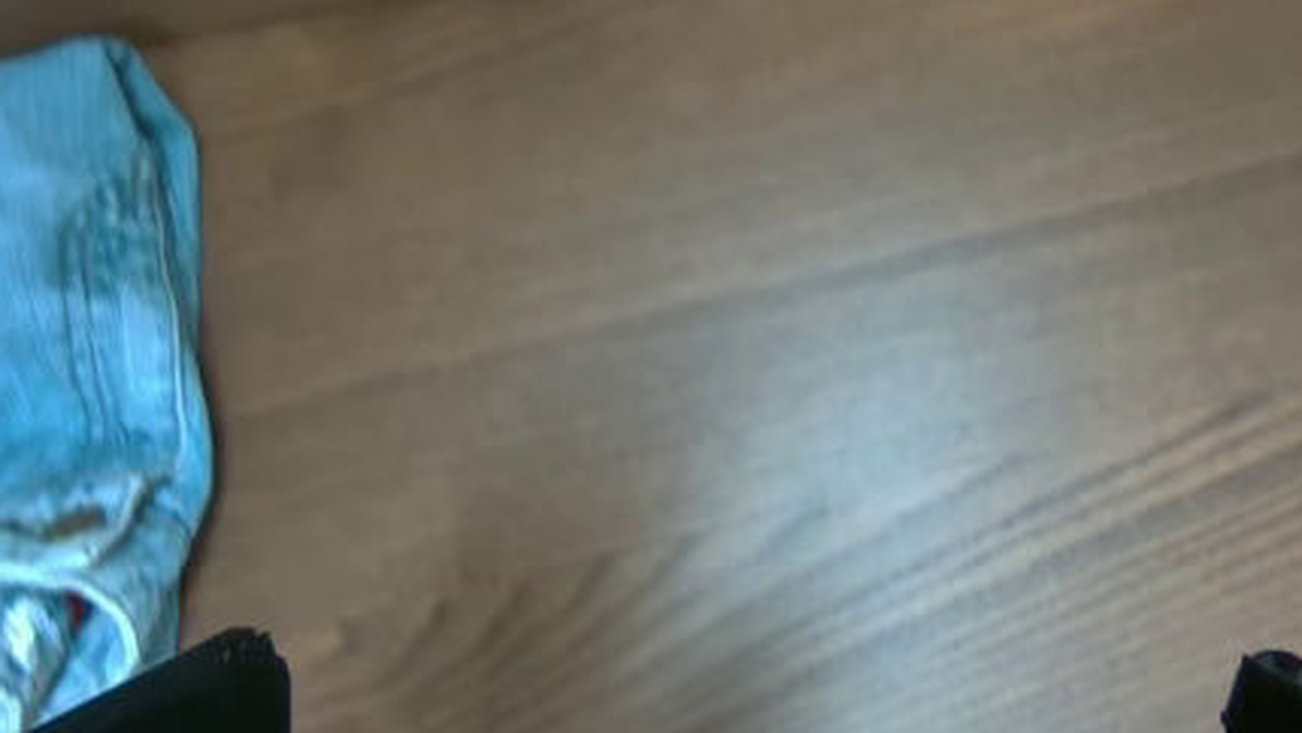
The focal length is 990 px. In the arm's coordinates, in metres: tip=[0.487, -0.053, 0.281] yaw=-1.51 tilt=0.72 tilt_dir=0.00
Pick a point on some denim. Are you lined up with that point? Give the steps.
Denim: pixel (4, 452)
Going straight down, the gripper lands at: (718, 627)
Offset right in the picture ≈ -0.250 m
Offset up in the picture ≈ 0.055 m
Picture right, in the arm's axes = (cos(yaw), sin(yaw)) = (cos(-1.51), sin(-1.51)) = (0.061, -0.998)
Picture up, in the arm's axes = (-sin(yaw), cos(yaw)) = (0.998, 0.061)
Move = offset right × picture right + offset up × picture up = -0.250 × (0.061, -0.998) + 0.055 × (0.998, 0.061) = (0.040, 0.253) m
New position = tip + move = (0.487, -0.053) + (0.040, 0.253) = (0.527, 0.200) m
Distance to move = √(0.040² + 0.253²) = 0.256 m
Lined up (within 0.02 m)? 0.256 ≥ 0.02, so no
